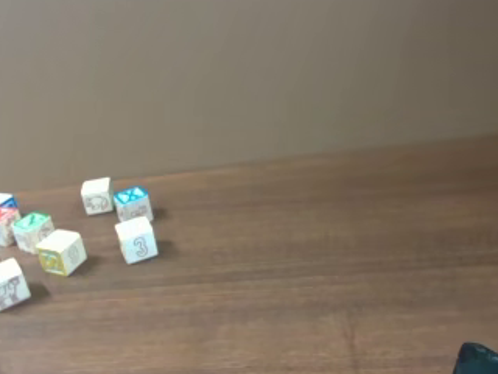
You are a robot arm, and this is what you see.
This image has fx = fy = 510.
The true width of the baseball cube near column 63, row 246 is 42mm.
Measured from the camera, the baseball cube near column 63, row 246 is 462mm away.
